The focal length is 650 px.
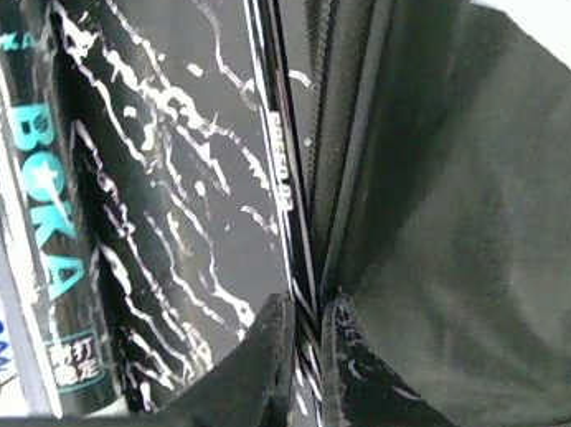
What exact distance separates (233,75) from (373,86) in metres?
0.09

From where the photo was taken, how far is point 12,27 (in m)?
0.36

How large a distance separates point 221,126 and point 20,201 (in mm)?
147

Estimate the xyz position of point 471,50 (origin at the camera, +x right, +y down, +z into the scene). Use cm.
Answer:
(5.8, -5.1, 19.7)

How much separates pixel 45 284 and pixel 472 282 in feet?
0.89

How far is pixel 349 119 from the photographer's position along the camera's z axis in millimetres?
210

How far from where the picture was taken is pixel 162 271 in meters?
0.38

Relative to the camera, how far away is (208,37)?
0.29 metres

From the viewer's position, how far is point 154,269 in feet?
1.27

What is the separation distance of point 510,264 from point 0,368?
0.45 m

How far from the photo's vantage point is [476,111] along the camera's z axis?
20.1cm

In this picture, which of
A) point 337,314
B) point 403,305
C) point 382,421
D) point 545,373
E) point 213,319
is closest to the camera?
point 382,421

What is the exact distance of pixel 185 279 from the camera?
36.3 centimetres

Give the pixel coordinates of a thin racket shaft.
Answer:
(281, 149)

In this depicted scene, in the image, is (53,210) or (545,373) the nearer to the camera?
(545,373)

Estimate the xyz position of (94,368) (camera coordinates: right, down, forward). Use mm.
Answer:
(-121, 99, 413)

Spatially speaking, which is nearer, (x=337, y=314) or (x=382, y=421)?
(x=382, y=421)

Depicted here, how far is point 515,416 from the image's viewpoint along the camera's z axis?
21.3cm
